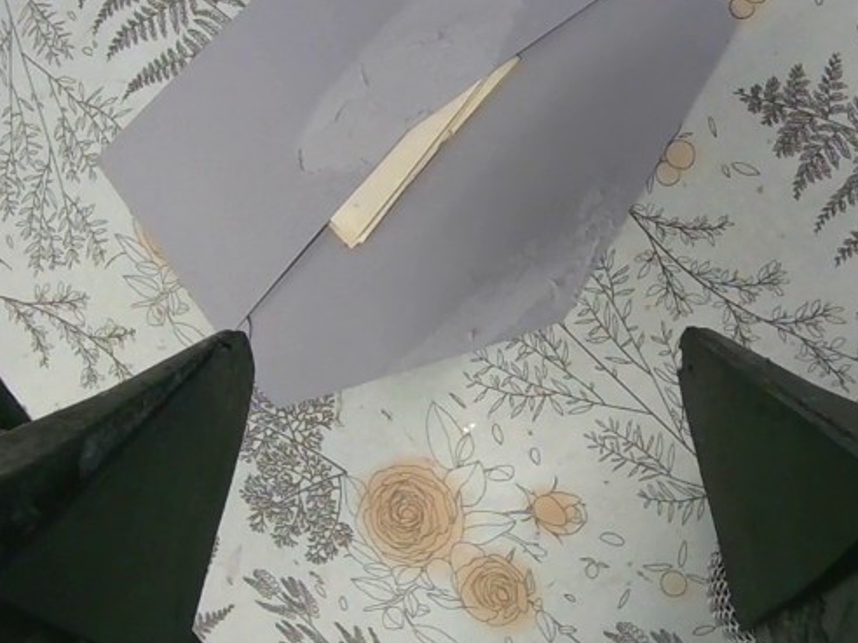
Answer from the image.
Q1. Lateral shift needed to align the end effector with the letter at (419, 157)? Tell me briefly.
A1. Looks like 1.7 cm left.

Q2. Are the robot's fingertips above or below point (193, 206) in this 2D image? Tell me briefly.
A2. In the 2D image, the robot's fingertips are below point (193, 206).

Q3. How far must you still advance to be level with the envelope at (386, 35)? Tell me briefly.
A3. About 15.5 cm along the axis.

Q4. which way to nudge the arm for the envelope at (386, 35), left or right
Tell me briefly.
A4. My answer: left.

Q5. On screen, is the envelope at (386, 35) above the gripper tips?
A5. Yes.

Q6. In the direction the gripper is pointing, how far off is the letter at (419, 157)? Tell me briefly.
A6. The letter at (419, 157): 12.1 cm.

